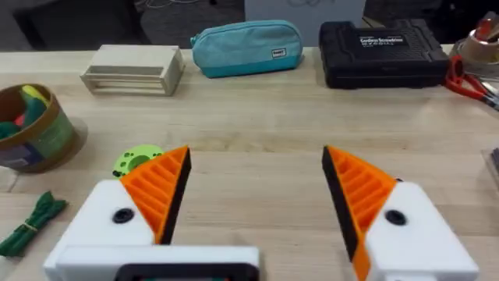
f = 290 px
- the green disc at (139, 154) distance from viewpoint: 48.7 centimetres
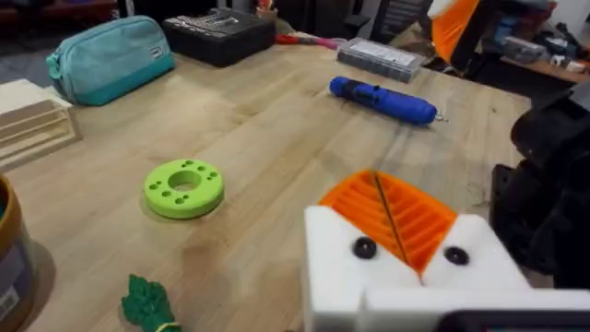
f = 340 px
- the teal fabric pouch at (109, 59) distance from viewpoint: 53.7 centimetres
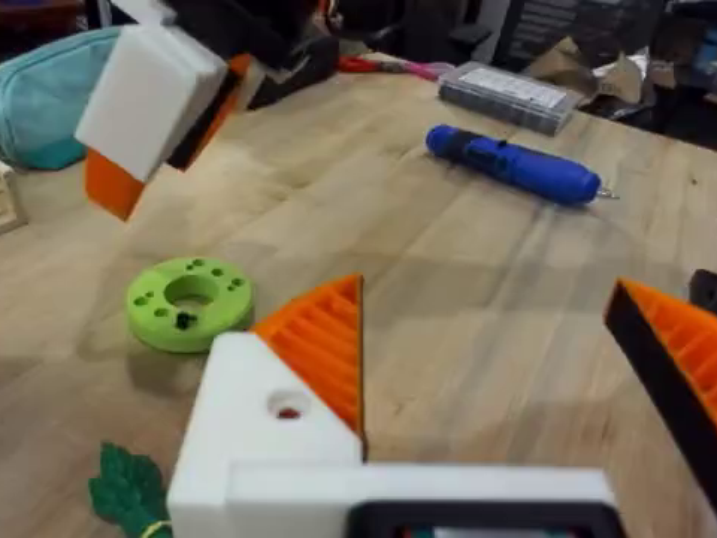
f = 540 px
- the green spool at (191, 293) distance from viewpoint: 41.3 centimetres
